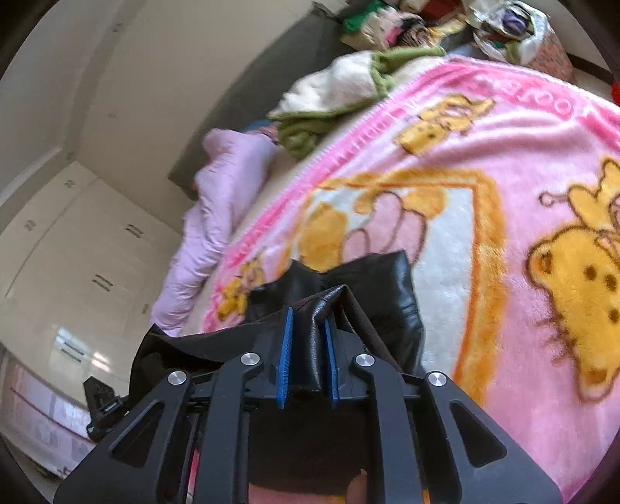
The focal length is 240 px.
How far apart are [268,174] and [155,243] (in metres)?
2.071

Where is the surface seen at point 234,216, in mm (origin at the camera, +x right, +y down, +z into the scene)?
(-318, -164, 981)

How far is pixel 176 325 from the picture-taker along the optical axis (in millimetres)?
925

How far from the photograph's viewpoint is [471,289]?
0.602ft

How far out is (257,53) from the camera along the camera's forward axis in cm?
142.8

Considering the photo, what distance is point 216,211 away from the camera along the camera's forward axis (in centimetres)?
92.3

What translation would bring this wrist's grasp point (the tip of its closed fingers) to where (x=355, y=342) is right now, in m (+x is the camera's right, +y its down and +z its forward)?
(0.018, 0.000, -0.037)

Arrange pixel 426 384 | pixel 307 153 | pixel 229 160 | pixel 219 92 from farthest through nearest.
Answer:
pixel 219 92, pixel 229 160, pixel 307 153, pixel 426 384

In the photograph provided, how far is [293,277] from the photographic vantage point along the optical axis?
370 mm

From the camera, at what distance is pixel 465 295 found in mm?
186

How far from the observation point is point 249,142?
3.451 ft

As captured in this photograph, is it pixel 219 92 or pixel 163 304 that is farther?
pixel 219 92

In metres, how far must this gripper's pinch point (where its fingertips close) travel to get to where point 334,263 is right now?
0.246

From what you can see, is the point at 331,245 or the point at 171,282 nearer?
the point at 331,245

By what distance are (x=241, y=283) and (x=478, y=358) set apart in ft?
1.779

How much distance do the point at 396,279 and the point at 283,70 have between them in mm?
1907

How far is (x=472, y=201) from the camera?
22.3 centimetres

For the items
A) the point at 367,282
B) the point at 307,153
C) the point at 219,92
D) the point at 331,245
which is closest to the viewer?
the point at 367,282

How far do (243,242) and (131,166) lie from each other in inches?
96.05

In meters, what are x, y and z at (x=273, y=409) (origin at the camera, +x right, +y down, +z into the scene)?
(-0.011, 0.050, 0.064)

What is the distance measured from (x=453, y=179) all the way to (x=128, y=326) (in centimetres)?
248.2

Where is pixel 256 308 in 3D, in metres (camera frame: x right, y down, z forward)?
(-0.092, 0.097, 0.412)

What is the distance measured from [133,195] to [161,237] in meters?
0.675

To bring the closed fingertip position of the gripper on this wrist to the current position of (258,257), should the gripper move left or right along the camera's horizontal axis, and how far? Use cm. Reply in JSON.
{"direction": "left", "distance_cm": 12.6}

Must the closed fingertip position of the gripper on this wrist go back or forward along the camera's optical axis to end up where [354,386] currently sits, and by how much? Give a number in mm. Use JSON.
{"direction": "back", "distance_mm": 60}

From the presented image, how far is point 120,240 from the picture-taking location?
2.023m

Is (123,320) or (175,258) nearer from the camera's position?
(175,258)
